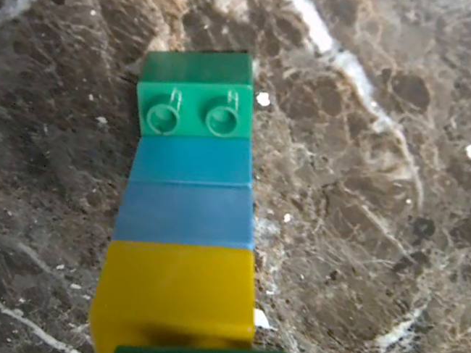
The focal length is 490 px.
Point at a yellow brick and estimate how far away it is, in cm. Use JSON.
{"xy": [174, 294], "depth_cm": 9.7}
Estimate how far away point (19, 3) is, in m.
0.14
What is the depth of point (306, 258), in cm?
19.0
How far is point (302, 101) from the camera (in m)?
0.15
